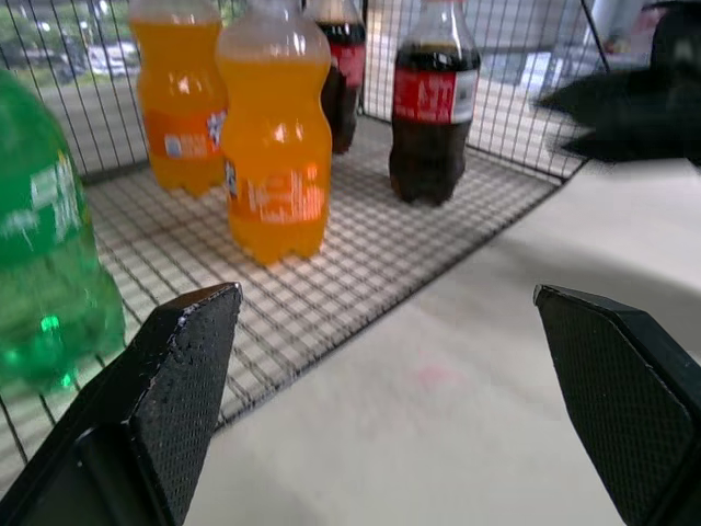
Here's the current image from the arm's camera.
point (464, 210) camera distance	345 mm
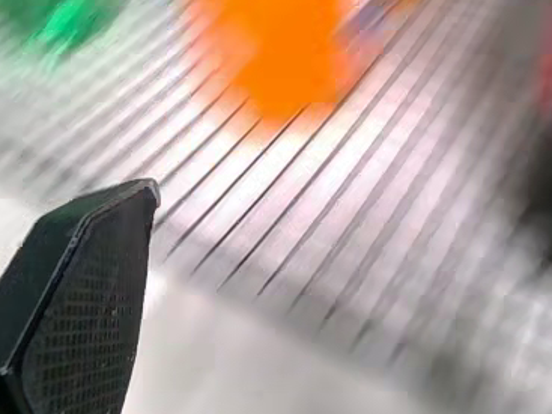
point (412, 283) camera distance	206 mm
